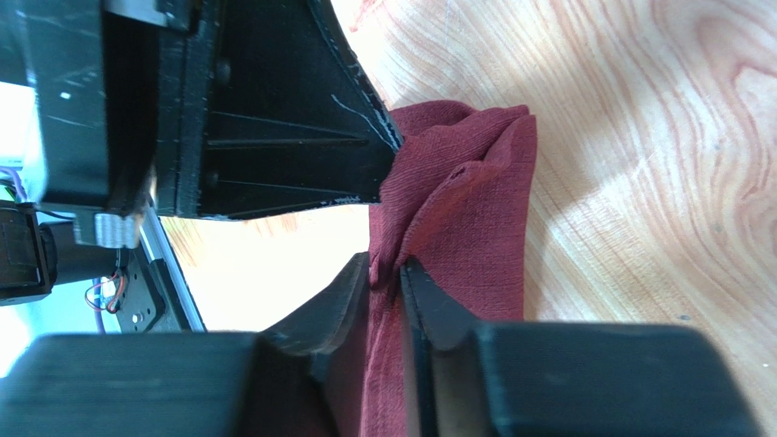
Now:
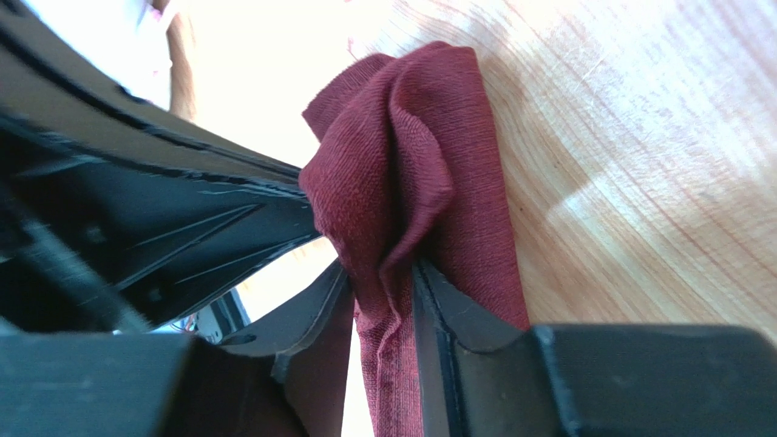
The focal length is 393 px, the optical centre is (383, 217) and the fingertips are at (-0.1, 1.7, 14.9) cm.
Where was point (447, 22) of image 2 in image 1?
[434, 66]
